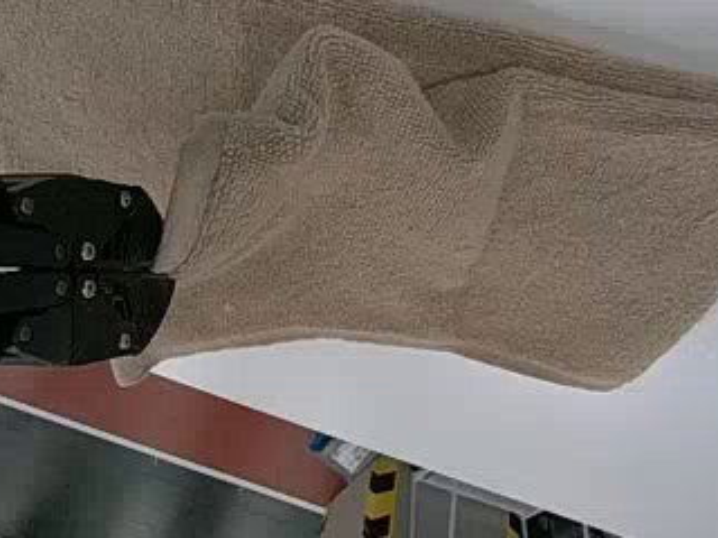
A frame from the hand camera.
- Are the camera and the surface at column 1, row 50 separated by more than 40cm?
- No
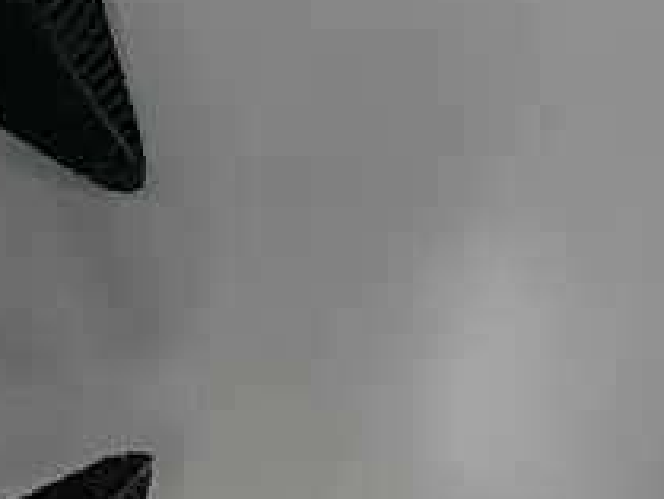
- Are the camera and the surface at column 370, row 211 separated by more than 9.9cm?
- Yes
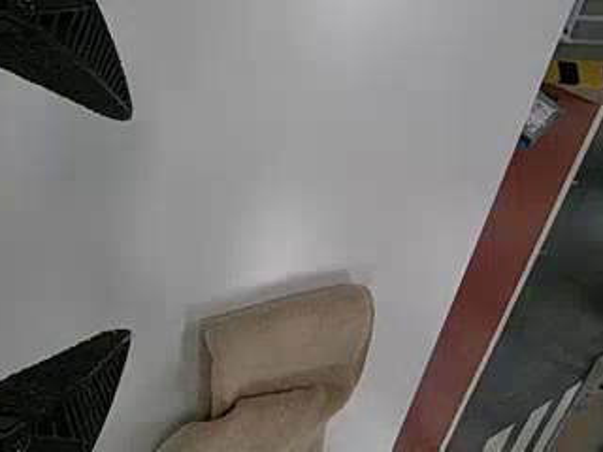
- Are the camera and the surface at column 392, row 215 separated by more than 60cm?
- No
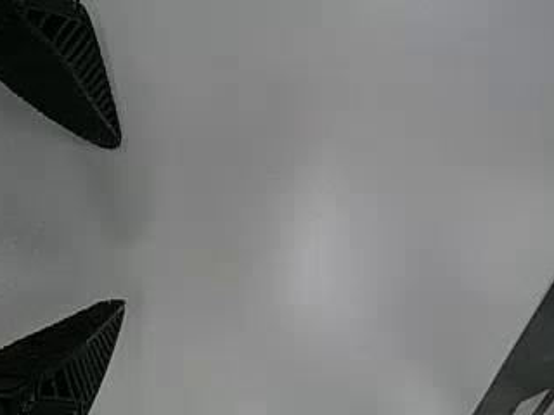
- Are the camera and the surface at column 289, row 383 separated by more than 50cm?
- No
